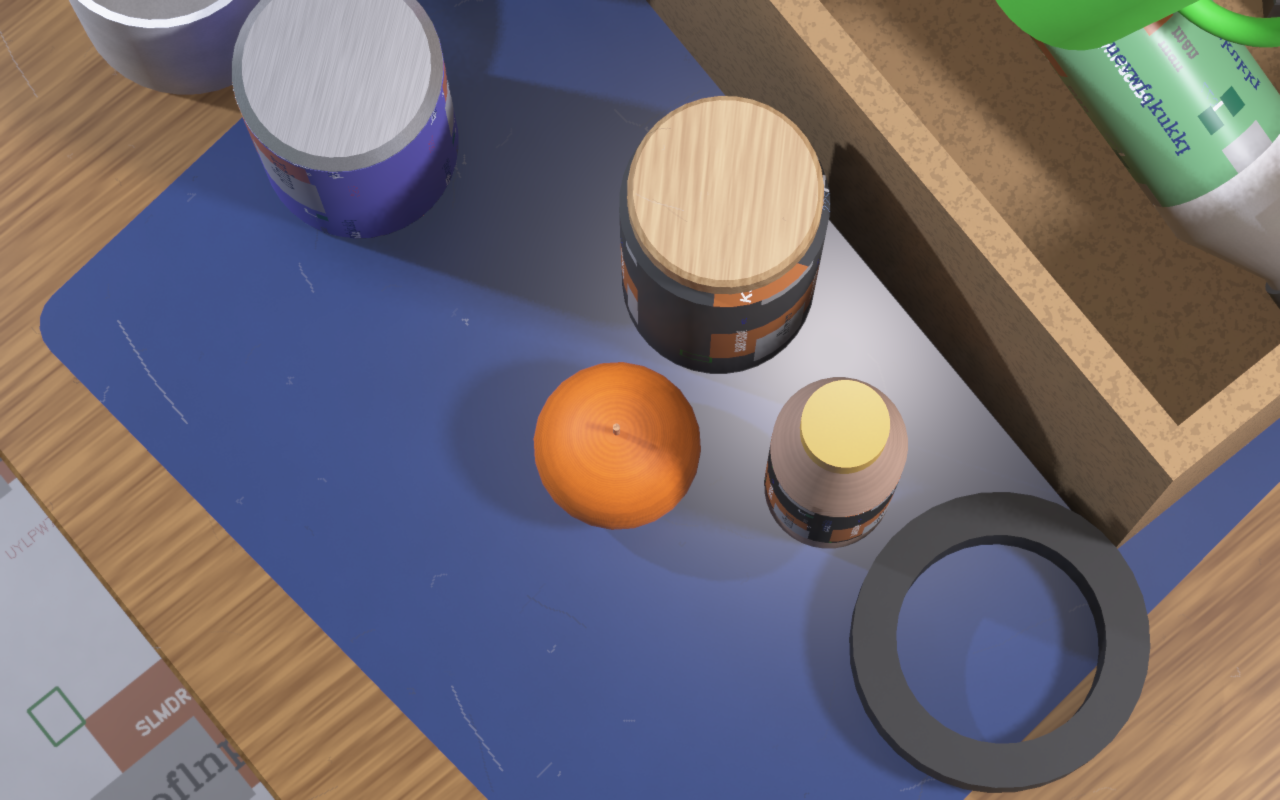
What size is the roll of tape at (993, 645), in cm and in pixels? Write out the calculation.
Actual size: about 11.0 cm
Opposite edges: (887, 742), (1110, 541)
Size in pixels = sqrt((1110 - 887)^2 + (742 - 541)^2) = 300 px
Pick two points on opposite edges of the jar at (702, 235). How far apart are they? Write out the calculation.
Actual size: about 7.0 cm
Opposite edges: (620, 235), (825, 235)
Size in pixels = 825 - 620 = 205 px
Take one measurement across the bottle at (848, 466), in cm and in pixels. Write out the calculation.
Actual size: about 4.6 cm
Opposite edges: (771, 441), (897, 483)
Size in pixels = sqrt((897 - 771)^2 + (483 - 441)^2) = 133 px
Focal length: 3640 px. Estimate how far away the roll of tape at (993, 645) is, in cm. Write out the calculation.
Depth = focal length * actual size / size in pixels = 3640 * 11.0 / 300 = 133.5 cm
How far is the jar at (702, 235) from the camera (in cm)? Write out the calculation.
Depth = focal length * actual size / size in pixels = 3640 * 7.0 / 205 = 124.3 cm
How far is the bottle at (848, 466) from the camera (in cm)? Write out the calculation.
Depth = focal length * actual size / size in pixels = 3640 * 4.6 / 133 = 125.9 cm
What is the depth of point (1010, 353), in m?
1.26
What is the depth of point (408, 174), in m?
1.30
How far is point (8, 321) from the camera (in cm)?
136.5
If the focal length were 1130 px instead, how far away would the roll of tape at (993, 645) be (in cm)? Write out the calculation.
Depth = focal length * actual size / size in pixels = 1130 * 11.0 / 300 = 41.4 cm
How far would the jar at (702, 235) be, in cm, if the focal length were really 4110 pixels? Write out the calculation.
Depth = focal length * actual size / size in pixels = 4110 * 7.0 / 205 = 140.3 cm
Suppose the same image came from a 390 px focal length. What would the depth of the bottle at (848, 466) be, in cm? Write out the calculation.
Depth = focal length * actual size / size in pixels = 390 * 4.6 / 133 = 13.5 cm
